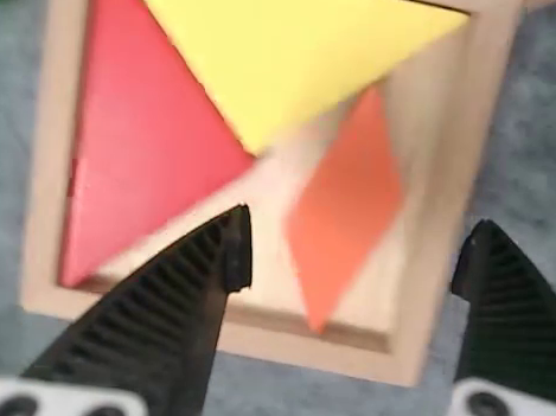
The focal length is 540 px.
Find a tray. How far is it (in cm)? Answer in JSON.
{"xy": [473, 153], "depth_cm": 15.1}
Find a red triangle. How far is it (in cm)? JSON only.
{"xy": [145, 128], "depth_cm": 15.3}
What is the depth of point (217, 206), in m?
0.163
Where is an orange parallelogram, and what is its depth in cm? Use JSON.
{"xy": [343, 204], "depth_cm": 15.7}
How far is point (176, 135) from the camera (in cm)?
15.2
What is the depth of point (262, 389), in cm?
17.7
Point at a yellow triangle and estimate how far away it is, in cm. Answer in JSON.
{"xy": [270, 33], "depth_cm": 14.7}
